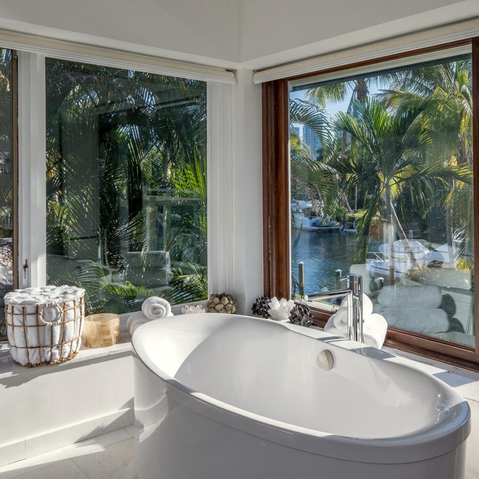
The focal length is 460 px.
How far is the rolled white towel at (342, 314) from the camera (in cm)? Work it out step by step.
Endpoints: (365, 294), (337, 335)
Actual size ≈ 25.8 cm
Size in pixels = √((365 − 337)² + (335 − 294)²) = 50 px
Depth = focal length × actual size / size in pixels = 460 × 25.8 / 50 = 237.4 cm
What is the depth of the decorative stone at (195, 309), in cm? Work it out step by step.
Endpoints: (181, 309), (205, 308)
Actual size ≈ 15.0 cm
Size in pixels = √((205 − 181)² + (309 − 308)²) = 24 px
Depth = focal length × actual size / size in pixels = 460 × 15.0 / 24 = 287.5 cm
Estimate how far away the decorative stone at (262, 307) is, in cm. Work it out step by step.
Endpoints: (262, 296), (262, 318)
Actual size ≈ 13.8 cm
Size in pixels = 318 − 296 = 22 px
Depth = focal length × actual size / size in pixels = 460 × 13.8 / 22 = 288.5 cm
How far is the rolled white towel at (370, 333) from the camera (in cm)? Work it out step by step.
Endpoints: (329, 317), (386, 335)
Actual size ≈ 30.7 cm
Size in pixels = √((386 − 329)² + (335 − 317)²) = 60 px
Depth = focal length × actual size / size in pixels = 460 × 30.7 / 60 = 235.4 cm
